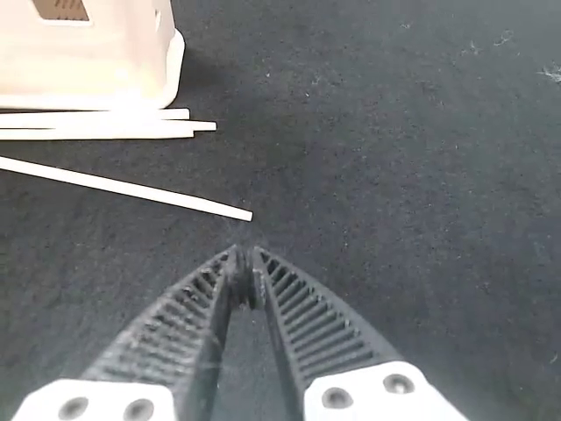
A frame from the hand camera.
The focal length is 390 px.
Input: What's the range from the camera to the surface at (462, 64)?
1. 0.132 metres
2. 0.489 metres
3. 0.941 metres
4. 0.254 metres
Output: 4.
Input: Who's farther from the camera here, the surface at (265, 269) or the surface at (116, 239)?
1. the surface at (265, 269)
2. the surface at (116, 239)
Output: 2.
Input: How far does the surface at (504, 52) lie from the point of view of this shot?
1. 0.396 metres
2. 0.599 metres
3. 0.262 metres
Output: 3.
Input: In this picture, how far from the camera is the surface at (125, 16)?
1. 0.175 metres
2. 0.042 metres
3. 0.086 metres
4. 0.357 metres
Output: 1.
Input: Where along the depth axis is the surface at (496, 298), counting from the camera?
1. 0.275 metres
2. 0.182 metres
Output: 2.
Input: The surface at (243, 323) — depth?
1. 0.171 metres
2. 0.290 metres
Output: 1.
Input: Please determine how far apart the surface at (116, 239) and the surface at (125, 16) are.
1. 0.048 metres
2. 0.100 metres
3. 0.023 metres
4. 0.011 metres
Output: 2.
